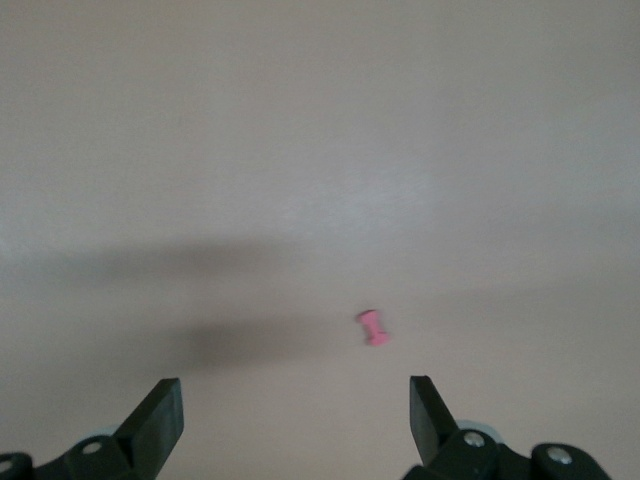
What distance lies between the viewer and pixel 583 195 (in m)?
0.363

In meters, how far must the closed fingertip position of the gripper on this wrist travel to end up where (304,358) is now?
0.188

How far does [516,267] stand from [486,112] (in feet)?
0.479

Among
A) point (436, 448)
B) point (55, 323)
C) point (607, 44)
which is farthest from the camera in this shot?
point (607, 44)

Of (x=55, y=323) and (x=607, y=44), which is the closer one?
(x=55, y=323)

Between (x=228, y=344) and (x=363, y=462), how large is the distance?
166 mm

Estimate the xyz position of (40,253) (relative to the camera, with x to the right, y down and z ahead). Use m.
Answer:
(-0.238, 0.010, 0.323)

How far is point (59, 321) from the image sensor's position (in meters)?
0.327

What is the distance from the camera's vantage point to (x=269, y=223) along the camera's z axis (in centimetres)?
33.9

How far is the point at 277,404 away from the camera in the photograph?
346mm

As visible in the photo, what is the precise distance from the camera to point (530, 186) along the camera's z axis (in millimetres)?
358

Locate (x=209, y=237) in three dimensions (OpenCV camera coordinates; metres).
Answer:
(-0.098, -0.004, 0.335)

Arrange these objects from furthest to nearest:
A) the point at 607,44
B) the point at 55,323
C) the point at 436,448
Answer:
the point at 607,44 > the point at 55,323 > the point at 436,448

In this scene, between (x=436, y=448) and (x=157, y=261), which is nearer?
(x=436, y=448)

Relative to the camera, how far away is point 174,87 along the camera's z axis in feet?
1.072

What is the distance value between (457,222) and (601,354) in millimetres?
195

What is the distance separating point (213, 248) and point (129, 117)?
13.1 centimetres

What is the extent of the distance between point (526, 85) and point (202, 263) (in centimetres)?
33.5

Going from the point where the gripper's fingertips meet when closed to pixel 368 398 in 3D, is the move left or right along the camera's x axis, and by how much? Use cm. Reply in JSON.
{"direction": "right", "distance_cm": 5.3}

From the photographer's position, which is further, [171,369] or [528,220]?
[528,220]

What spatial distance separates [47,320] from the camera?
32.6 centimetres

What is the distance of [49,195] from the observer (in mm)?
322

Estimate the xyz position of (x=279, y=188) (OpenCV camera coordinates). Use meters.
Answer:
(-0.037, -0.046, 0.338)

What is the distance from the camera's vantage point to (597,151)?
363 mm

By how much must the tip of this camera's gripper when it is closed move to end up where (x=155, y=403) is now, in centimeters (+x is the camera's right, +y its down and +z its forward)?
(-4.4, -0.6, -3.7)

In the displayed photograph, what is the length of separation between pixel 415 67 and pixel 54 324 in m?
0.385

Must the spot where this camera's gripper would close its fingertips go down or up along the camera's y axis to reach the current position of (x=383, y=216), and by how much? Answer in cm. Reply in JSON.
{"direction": "up", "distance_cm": 8.2}
